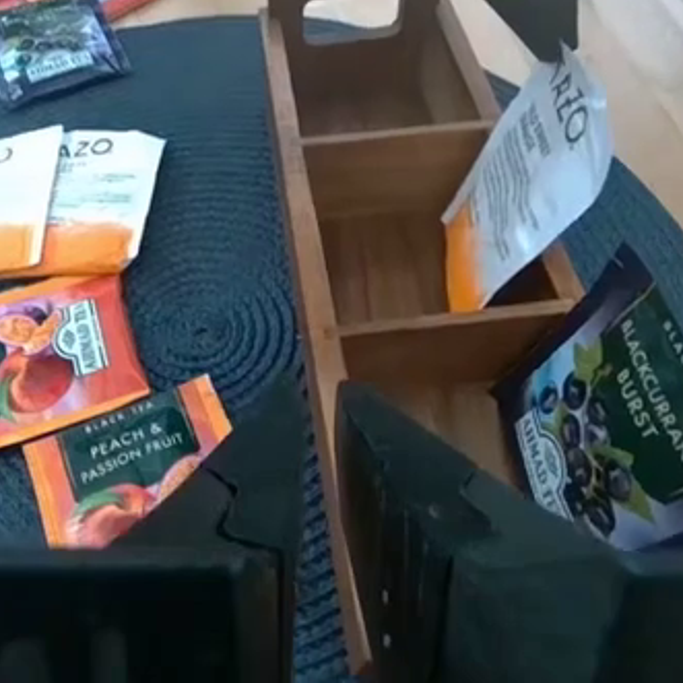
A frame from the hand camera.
1. Would the dark blackcurrant sachet at 624,426 be cut away before the middle if you cropped the photo bit by bit from its right side?
Options: yes | no
yes
2. Suppose the dark blackcurrant sachet at 624,426 were carried across to the other side of the gripper. Would the gripper then be to the left of it, as the camera sees it?
Options: no | yes
no
